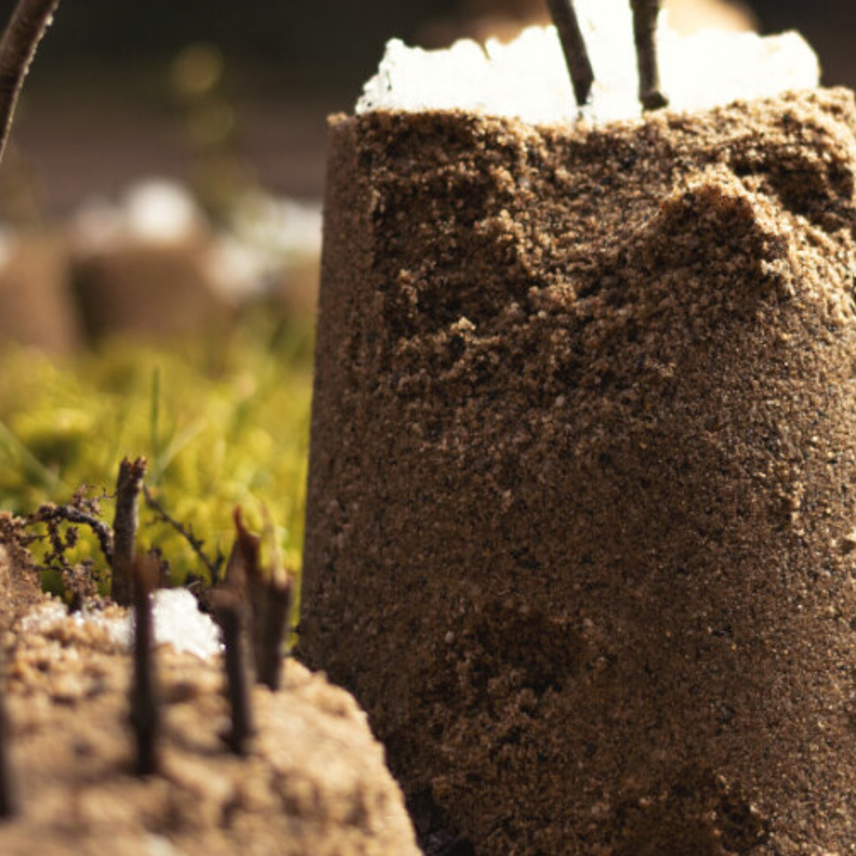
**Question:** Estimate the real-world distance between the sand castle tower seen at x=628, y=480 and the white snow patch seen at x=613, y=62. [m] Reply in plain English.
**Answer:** Somewhere around 0.096 m.

